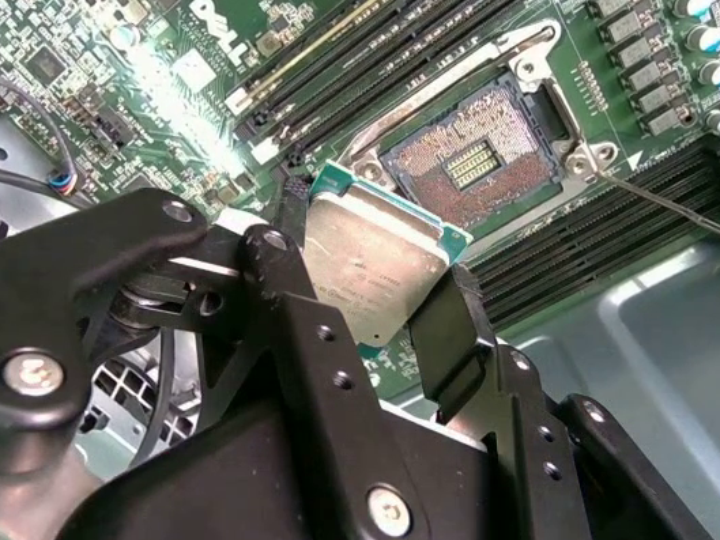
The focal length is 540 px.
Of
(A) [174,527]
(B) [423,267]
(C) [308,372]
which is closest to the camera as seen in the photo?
(A) [174,527]

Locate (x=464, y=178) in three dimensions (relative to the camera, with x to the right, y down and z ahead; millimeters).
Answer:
(44, -38, 229)

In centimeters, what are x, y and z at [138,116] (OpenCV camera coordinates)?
(-8.9, -6.2, 21.3)

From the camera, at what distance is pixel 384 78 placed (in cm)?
20.6

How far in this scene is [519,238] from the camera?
9.59 inches

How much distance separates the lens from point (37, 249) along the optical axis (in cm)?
8.0

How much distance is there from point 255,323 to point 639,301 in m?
0.209

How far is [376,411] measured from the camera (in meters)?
0.079

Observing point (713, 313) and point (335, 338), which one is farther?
point (713, 313)

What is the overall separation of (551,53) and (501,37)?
0.070 ft

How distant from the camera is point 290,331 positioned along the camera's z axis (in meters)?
0.088

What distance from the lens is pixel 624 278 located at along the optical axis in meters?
0.256

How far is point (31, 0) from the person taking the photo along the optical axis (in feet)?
0.625

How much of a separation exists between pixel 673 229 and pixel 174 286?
22.3 cm

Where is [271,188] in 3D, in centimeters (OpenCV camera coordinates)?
(-3.8, -3.5, 23.0)

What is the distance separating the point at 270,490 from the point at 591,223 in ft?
0.698

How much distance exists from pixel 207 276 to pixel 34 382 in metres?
0.050

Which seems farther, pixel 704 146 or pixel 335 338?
pixel 704 146

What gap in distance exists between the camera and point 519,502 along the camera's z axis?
0.080 m

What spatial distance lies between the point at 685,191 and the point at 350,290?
0.534 feet

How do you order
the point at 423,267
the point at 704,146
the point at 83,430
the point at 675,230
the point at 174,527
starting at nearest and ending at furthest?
the point at 174,527 < the point at 423,267 < the point at 83,430 < the point at 704,146 < the point at 675,230

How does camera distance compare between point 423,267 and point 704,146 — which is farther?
point 704,146

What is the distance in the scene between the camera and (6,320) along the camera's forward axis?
6.6 cm
